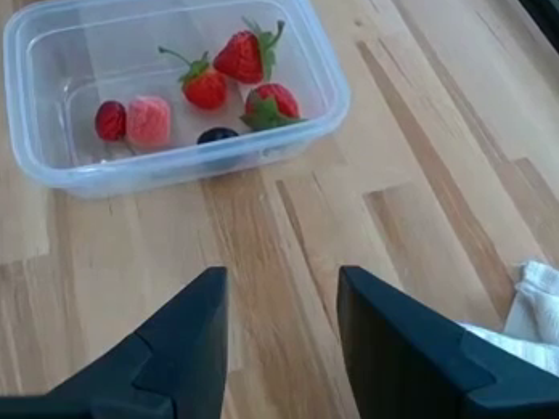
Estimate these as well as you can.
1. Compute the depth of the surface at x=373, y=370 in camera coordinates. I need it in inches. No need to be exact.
3 inches or so.
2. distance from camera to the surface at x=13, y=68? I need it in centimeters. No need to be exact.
26 centimeters.
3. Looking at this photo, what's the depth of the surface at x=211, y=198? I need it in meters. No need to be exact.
0.30 meters.
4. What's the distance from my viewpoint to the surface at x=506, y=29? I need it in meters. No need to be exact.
Its depth is about 0.40 meters.
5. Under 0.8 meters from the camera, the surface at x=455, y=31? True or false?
true
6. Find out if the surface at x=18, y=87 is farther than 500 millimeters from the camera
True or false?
false
